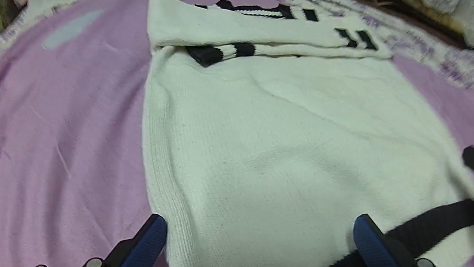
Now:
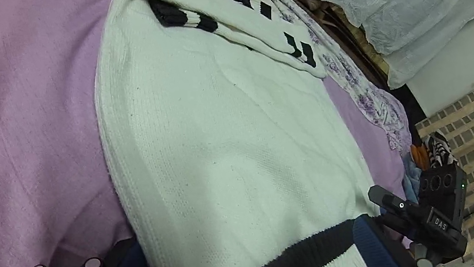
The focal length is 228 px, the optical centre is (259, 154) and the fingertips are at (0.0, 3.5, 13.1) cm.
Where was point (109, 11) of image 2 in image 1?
[148, 72]
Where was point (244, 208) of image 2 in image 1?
[294, 210]
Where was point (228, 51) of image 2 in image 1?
[271, 67]
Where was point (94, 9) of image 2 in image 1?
[137, 75]
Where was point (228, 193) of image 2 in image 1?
[275, 197]
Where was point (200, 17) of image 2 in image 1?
[236, 47]
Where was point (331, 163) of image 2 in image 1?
[411, 144]
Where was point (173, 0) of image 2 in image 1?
[205, 41]
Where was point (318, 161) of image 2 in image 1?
[393, 145]
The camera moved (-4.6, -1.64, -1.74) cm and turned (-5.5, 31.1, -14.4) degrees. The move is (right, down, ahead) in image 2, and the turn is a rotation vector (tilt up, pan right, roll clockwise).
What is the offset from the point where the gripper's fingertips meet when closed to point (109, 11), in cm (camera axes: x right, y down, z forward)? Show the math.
Match in image 1: (148, 72)
Lens distortion: too large to triangulate
Estimated depth ~ 11.9 cm
Right of the camera ~ -11.4 cm
Down from the camera ~ -10.8 cm
Offset = (right, down, depth) - fingertips = (-11.4, -10.8, 11.9) - (0.0, 3.5, 13.1) = (-11.4, -14.3, -1.2) cm
Is that point where the fingertips would close? no
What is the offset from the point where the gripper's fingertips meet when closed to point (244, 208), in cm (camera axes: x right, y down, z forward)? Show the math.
Match in image 1: (294, 210)
Lens distortion: small
Without the rotation = (294, 210) rotated by (5.5, -31.1, 14.4) degrees = (153, 181)
Parallax in x = 153 - 244 = -91 px
Pixels from centre = 153 - 259 = -106 px
Depth = (focal length * move right - pixels from centre * move ahead) / parallax = (228 * (-4.6) - (-106) * (-1.74)) / (-91) = (-1048.8 - 184.44) / (-91) = -1233.24 / (-91) = 13.6 cm
Right of the camera = (x - centre x) * depth / focal length = (244 - 259) * 13.6 / 228 = -0.9 cm
Down from the camera = (y - centre y) * depth / focal length = (208 - 154) * 13.6 / 228 = 3.2 cm
Offset = (right, down, depth) - fingertips = (-0.9, 3.2, 13.6) - (0.0, 3.5, 13.1) = (-0.9, -0.3, 0.5) cm
Is that point where the fingertips would close? maybe
